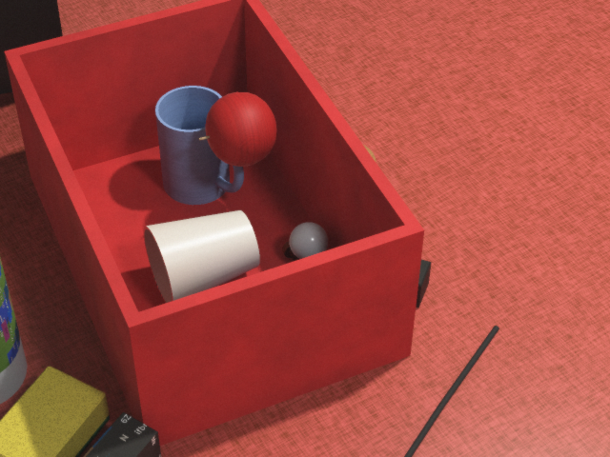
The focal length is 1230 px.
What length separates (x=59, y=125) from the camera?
1270 millimetres

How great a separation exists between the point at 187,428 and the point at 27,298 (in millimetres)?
232

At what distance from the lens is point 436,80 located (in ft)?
4.707

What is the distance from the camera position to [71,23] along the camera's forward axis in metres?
1.507

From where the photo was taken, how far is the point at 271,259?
123.3 centimetres

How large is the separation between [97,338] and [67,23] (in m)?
0.504

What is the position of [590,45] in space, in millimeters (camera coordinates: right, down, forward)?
(342, -220, 1482)

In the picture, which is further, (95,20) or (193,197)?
(95,20)

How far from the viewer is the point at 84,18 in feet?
4.967

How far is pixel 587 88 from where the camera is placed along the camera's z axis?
1427mm

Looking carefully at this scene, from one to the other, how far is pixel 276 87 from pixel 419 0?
0.371 meters

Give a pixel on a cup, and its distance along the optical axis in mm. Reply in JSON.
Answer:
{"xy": [200, 252], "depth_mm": 1144}

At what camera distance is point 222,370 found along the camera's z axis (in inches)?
41.14

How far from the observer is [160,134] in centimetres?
123.8

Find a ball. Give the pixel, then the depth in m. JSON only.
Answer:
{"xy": [308, 240], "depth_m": 1.189}

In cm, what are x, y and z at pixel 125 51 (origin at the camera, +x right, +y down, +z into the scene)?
(-18.2, -17.9, 124.2)

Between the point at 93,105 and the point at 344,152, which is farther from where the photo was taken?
the point at 93,105

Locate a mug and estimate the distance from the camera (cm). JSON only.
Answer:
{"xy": [186, 151], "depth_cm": 123.1}

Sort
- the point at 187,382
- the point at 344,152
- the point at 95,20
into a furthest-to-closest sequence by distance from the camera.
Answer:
the point at 95,20, the point at 344,152, the point at 187,382

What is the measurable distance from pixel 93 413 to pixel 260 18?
431mm
